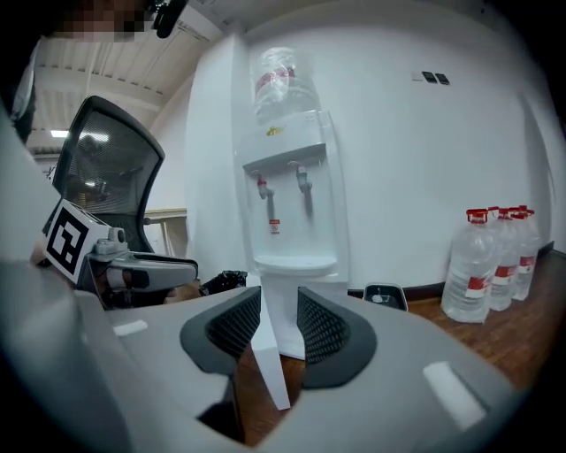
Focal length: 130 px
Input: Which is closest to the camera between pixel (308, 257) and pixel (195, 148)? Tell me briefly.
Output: Looks like pixel (308, 257).
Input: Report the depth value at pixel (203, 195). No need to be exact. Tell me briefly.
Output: 75 cm.
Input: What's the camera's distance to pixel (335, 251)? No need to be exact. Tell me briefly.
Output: Estimated at 31 cm.
